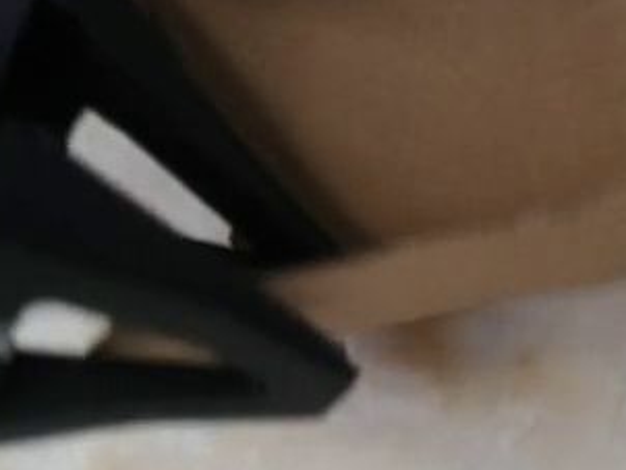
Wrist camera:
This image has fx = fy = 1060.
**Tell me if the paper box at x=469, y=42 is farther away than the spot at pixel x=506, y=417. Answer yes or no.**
no

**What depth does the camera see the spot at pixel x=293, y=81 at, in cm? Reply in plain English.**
20.2 cm or so.

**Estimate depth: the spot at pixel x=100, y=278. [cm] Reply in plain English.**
That's 14.7 cm.

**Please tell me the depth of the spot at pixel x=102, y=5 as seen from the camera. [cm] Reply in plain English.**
I'd estimate 17.2 cm.

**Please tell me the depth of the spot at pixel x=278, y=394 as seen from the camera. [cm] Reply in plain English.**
Roughly 18.3 cm.

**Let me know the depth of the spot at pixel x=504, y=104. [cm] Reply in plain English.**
Around 19.3 cm.

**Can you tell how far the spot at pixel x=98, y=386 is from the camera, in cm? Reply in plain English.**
Its depth is about 18.0 cm.

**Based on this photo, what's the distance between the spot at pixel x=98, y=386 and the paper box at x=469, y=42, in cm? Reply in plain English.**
That's roughly 9.0 cm.

